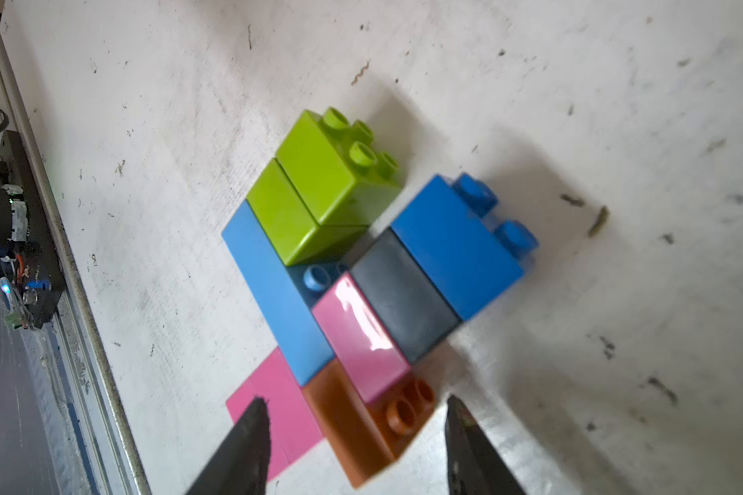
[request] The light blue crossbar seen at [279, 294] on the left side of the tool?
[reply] Yes.
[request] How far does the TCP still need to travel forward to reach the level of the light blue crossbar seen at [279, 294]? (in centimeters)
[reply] 3.1 cm.
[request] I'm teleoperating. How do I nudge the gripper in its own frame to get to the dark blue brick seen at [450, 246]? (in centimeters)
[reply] Right by 2.3 cm; up by 4.5 cm; forward by 1.3 cm.
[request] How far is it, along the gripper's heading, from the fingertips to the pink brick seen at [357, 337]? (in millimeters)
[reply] 12 mm.
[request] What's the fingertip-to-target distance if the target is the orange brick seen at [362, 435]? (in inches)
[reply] 0.2 in.
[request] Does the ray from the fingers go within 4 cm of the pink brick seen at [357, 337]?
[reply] Yes.
